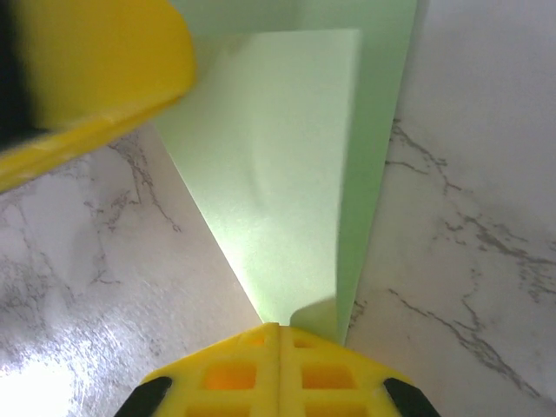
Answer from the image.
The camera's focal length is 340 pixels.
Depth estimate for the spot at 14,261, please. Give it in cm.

17 cm.

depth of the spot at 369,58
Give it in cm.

8 cm.

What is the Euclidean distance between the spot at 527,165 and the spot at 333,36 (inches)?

2 in.

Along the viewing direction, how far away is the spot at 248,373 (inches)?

3 in.

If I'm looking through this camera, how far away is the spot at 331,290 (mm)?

86 mm.

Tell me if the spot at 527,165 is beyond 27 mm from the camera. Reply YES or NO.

YES.

